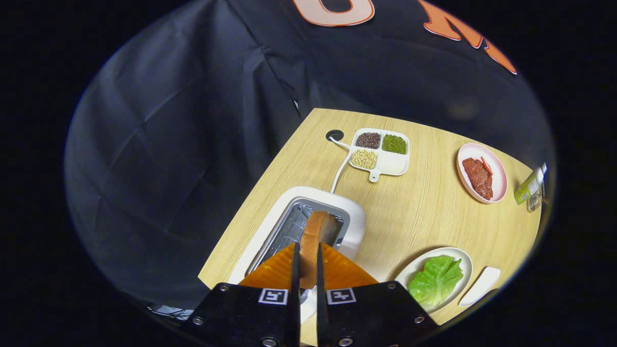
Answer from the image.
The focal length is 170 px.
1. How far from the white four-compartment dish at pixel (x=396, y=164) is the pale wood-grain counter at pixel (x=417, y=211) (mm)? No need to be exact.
Roughly 141 mm.
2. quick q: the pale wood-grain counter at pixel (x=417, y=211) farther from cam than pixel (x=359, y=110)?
No.
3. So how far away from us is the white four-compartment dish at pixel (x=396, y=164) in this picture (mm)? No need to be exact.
373 mm.
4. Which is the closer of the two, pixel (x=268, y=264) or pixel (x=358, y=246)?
Pretty sure it's pixel (x=268, y=264).
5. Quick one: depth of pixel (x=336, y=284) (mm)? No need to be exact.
I'd estimate 77 mm.
